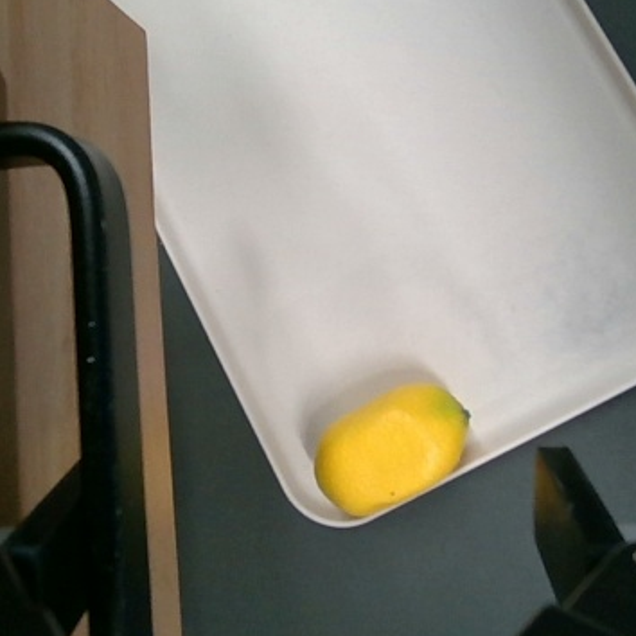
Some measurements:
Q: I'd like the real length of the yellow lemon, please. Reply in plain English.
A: The estimated length of the yellow lemon is 8.1cm.
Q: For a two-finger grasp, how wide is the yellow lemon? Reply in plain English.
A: The physical width of the yellow lemon comes out to 5.0cm.
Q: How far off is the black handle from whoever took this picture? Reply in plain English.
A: The range from the camera to the black handle is 12.5cm.
